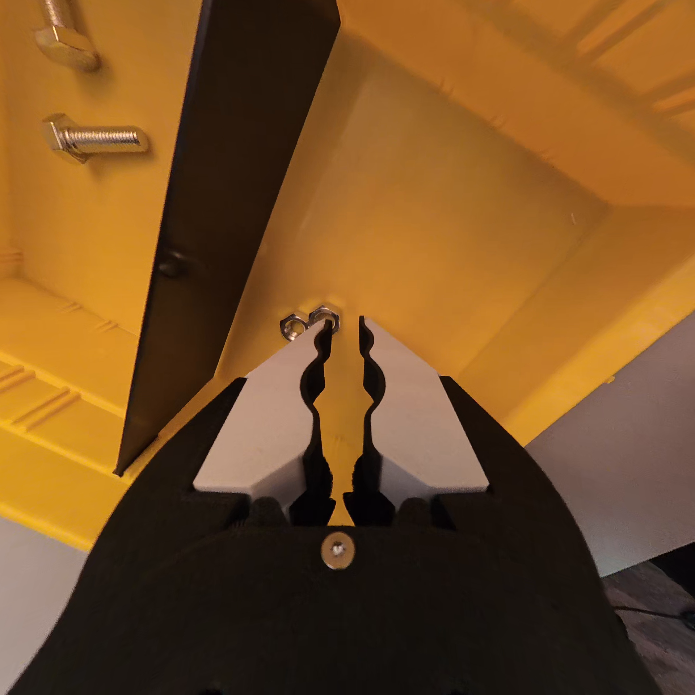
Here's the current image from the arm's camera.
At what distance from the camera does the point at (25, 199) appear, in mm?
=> 157 mm, roughly.
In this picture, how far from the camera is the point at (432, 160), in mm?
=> The camera is 124 mm from the point at (432, 160).
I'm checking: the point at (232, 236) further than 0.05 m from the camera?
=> Yes.
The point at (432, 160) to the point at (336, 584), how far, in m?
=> roughly 0.146 m
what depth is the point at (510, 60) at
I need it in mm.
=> Its depth is about 81 mm.
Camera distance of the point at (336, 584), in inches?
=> 1.8 in or so.
